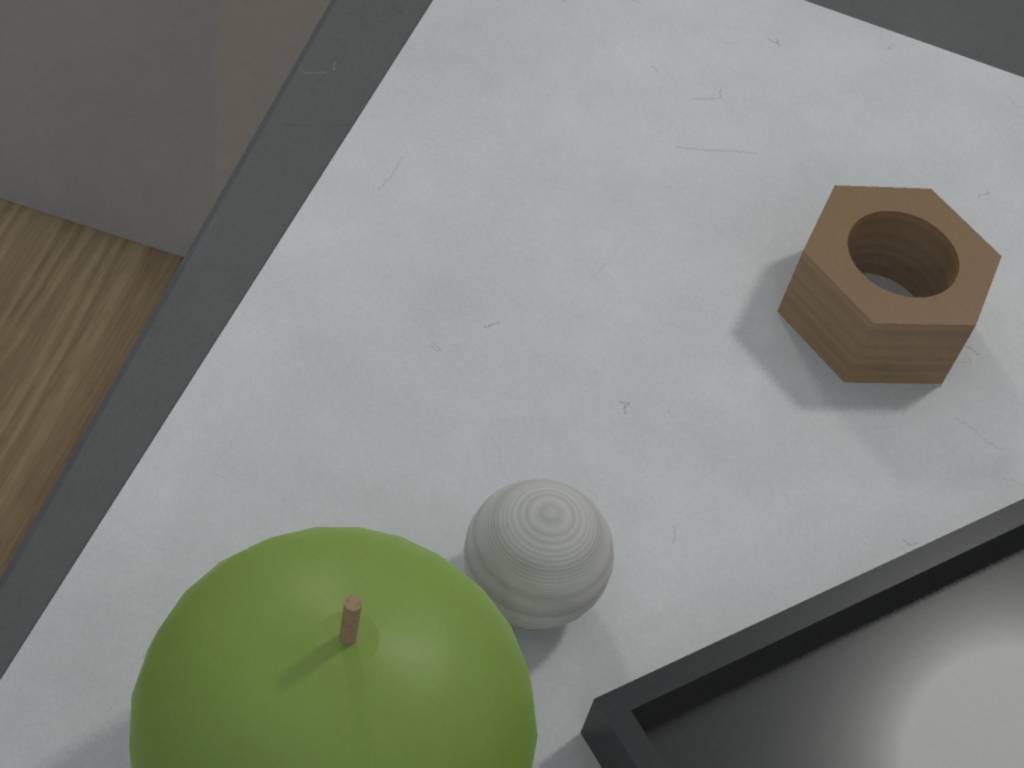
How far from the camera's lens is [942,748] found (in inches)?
12.03

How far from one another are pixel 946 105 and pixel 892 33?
0.027 meters

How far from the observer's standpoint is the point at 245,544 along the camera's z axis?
1.029 feet

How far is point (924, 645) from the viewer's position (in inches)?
12.53

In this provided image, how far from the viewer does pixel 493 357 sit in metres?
0.349

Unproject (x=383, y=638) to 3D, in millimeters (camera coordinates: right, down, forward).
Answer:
(-18, 36, 241)

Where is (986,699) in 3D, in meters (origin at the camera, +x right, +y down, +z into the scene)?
(0.088, 0.059, 0.313)

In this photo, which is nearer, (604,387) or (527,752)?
(527,752)

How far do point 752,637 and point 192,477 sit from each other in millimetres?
109

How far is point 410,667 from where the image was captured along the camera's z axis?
0.787ft

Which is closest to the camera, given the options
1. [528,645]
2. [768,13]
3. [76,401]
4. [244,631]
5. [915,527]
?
[244,631]

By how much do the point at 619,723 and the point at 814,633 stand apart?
0.149 ft

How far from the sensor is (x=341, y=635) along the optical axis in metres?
0.238

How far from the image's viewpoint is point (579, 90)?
1.318 ft

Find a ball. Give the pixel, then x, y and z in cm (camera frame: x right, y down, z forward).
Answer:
(539, 552), at (0.5, 2.9, 29.2)

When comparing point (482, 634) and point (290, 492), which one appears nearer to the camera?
point (482, 634)

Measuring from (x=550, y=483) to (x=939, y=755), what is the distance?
3.39 inches

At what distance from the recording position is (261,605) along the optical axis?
24.4 cm
